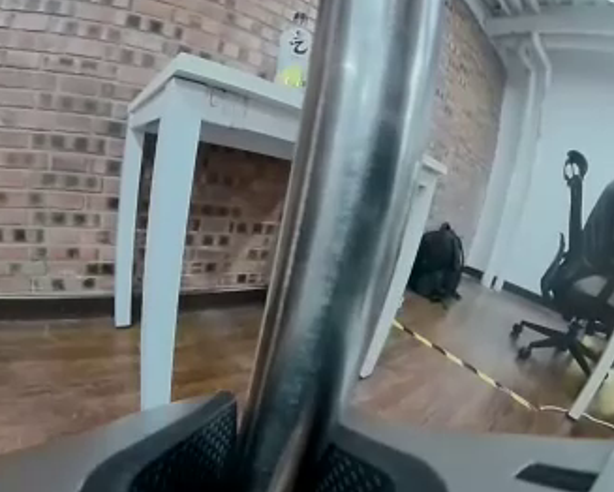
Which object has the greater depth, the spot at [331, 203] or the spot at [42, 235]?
the spot at [42, 235]
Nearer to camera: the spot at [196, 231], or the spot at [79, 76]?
the spot at [79, 76]
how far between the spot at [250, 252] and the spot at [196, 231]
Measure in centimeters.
approximately 27.7cm
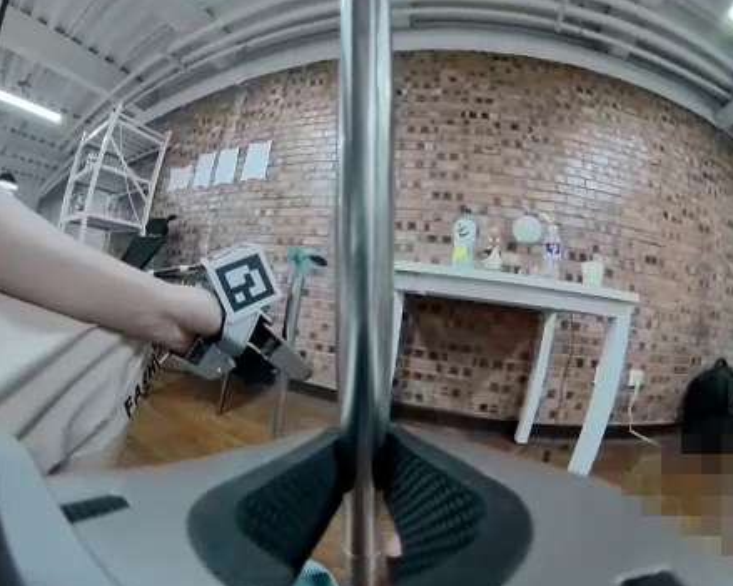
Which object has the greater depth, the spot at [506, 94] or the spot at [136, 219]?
the spot at [136, 219]
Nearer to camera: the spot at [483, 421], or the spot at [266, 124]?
the spot at [483, 421]
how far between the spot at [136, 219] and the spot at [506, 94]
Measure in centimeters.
approximately 315.5cm
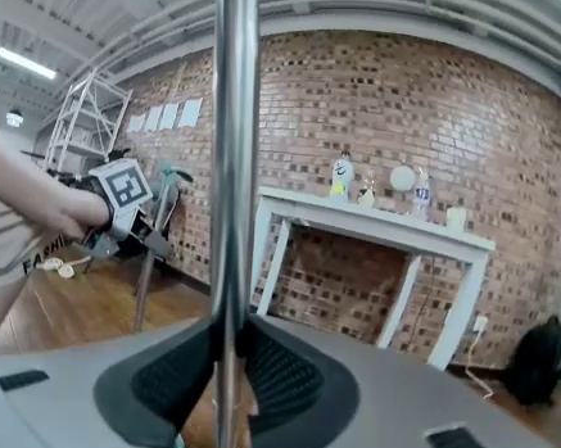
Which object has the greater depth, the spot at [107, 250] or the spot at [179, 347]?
the spot at [107, 250]
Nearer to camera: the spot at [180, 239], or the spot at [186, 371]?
the spot at [186, 371]
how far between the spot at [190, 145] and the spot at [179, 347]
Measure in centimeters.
approximately 174.3cm
